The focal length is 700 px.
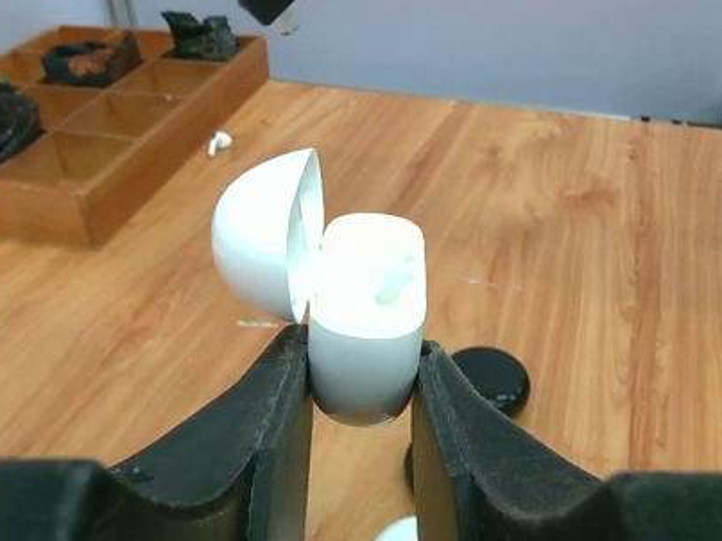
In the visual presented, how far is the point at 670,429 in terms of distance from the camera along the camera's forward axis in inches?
14.21

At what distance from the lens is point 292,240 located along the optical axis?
0.391 feet

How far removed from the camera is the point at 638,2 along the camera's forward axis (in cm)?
68.9

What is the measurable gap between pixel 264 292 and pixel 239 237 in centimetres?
1.0

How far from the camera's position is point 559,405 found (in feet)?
1.240

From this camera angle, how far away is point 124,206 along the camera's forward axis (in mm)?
539

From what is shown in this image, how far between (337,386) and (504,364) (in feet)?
0.898

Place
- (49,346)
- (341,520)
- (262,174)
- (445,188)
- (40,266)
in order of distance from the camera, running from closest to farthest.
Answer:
(262,174) < (341,520) < (49,346) < (40,266) < (445,188)

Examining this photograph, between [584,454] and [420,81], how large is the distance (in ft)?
1.855

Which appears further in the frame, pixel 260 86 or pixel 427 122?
pixel 260 86

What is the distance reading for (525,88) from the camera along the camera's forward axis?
78.0 centimetres

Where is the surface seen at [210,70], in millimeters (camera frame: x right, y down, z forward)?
(-149, -198, 689)

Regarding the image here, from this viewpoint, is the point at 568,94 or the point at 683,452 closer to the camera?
the point at 683,452

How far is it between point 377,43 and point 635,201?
39.1 cm

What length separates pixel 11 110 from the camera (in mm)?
559

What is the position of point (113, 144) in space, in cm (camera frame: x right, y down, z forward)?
(-20.0, -10.2, 56.5)

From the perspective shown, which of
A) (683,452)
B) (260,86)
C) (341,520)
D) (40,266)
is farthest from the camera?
(260,86)

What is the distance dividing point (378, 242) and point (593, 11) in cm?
67.1

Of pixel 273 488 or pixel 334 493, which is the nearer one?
pixel 273 488

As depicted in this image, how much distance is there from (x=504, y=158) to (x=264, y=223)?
0.520 meters

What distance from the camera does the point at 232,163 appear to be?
61.8cm

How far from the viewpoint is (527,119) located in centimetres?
67.5

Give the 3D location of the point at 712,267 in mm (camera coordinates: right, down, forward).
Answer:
(238, -2, 471)
